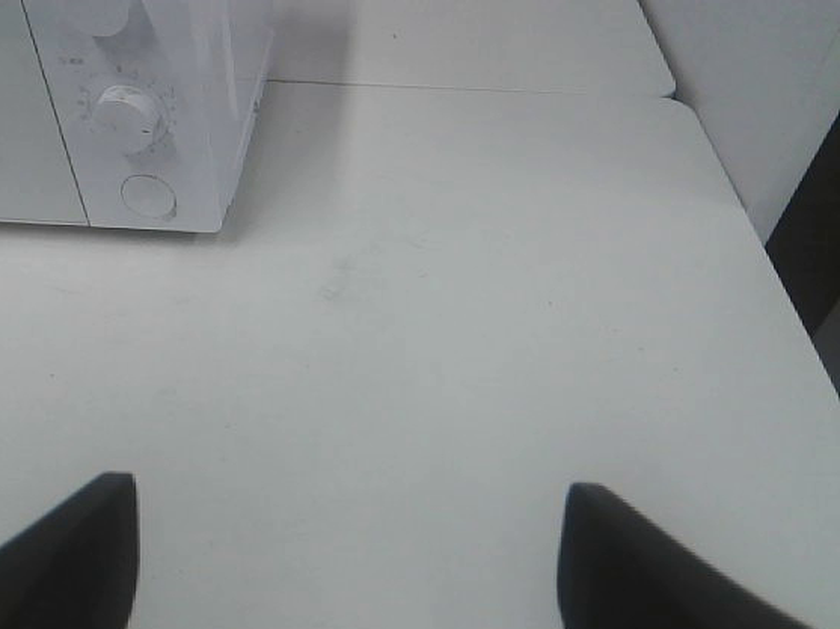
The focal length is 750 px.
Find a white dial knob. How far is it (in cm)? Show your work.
Position in the image: (127, 113)
Opposite edges: (112, 140), (148, 93)
Apparent size = √((148 - 112)² + (140 - 93)²) = 59 px
Actual size ≈ 3.6 cm
Distance = focal length × actual size / apparent size = 750 × 3.6 / 59 = 45.8 cm
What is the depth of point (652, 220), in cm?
56.7
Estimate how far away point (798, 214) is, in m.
0.58
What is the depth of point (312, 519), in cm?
39.3
